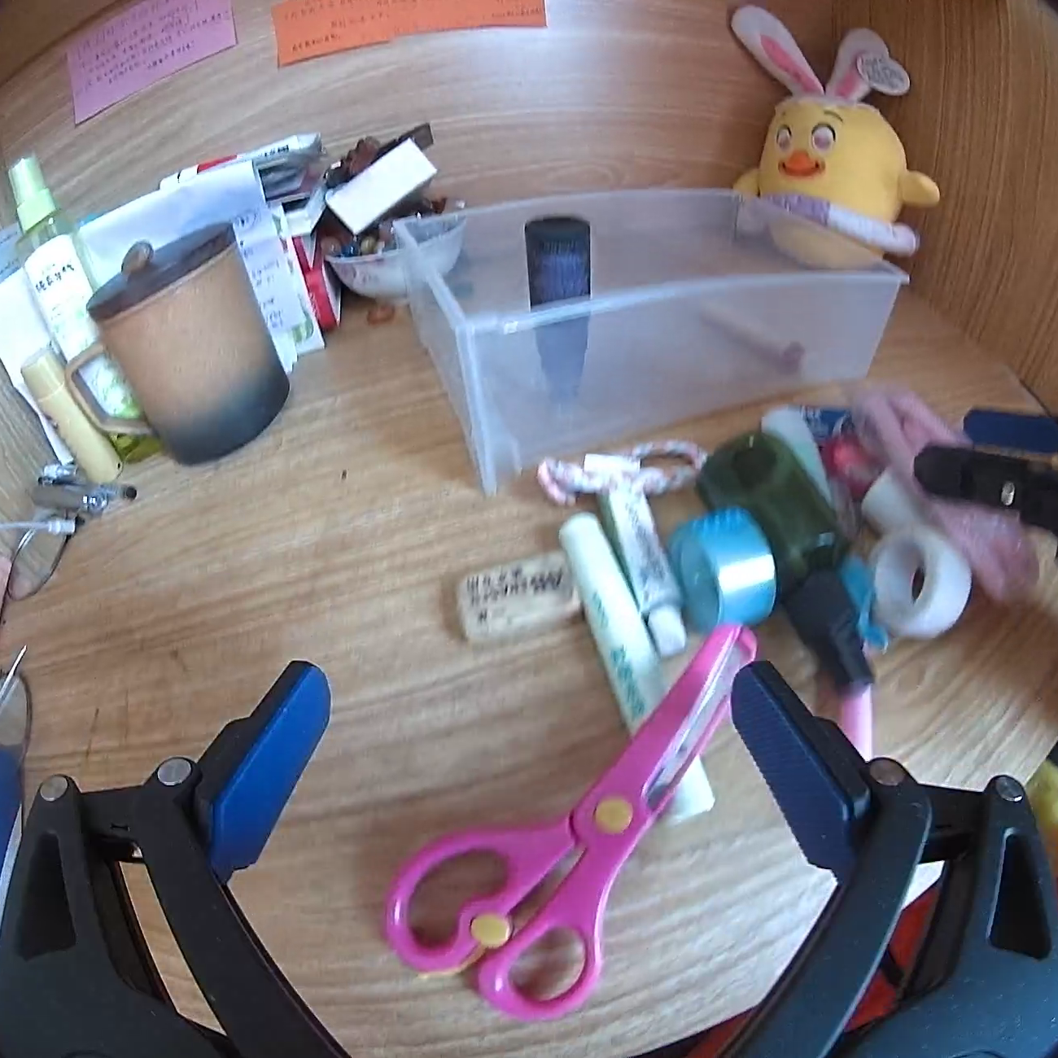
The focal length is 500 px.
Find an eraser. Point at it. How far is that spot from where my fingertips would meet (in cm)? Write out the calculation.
Where the fingertips would meet: pixel (531, 657), depth ≈ 13.1 cm
Eraser: pixel (516, 595), depth ≈ 16.5 cm
Ahead = object depth - fingertip depth = 16.5 - 13.1 = 3.4 cm
Right of the fingertips ≈ -0.5 cm
Down from the fingertips ≈ -1.2 cm
Distance = sqrt(ahead^2 + right^2 + down^2) = sqrt(3.4^2 + (-0.5)^2 + (-1.2)^2) = 3.6 cm
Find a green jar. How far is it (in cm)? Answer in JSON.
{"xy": [768, 497], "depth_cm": 15.0}
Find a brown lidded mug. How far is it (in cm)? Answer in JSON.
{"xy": [198, 351], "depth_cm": 19.3}
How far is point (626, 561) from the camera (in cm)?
16.9
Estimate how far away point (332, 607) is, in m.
0.18
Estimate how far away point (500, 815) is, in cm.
12.8
